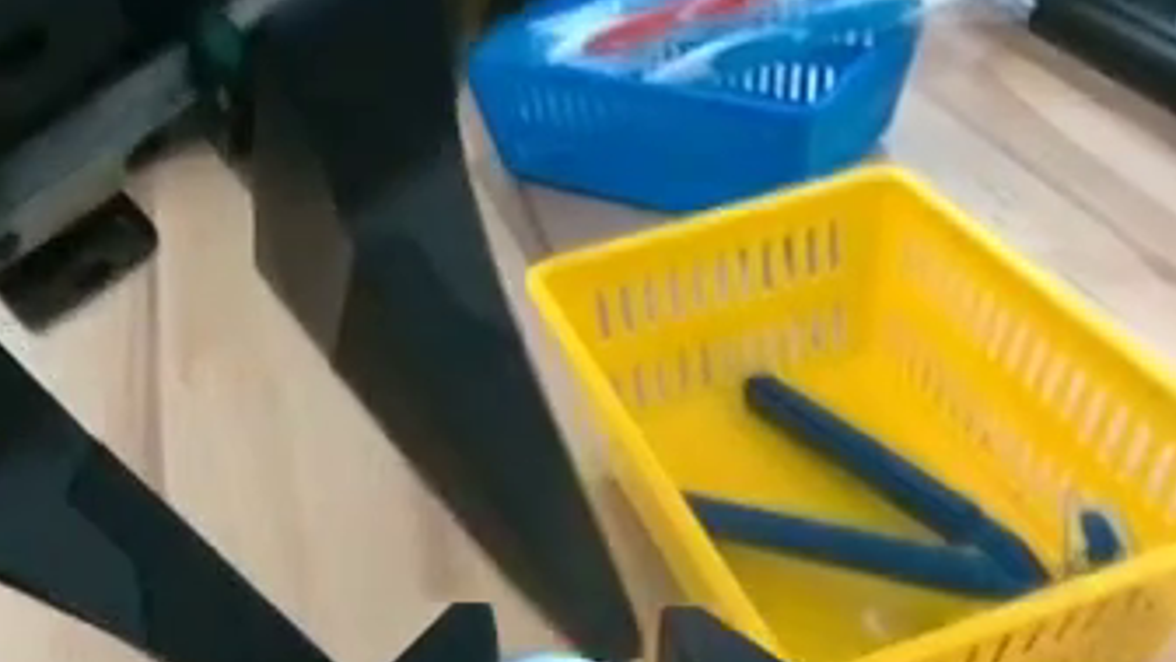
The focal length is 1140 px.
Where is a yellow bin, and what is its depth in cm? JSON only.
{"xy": [834, 285], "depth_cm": 33.1}
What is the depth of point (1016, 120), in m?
0.442
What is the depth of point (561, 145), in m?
0.430
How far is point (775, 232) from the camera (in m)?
0.320
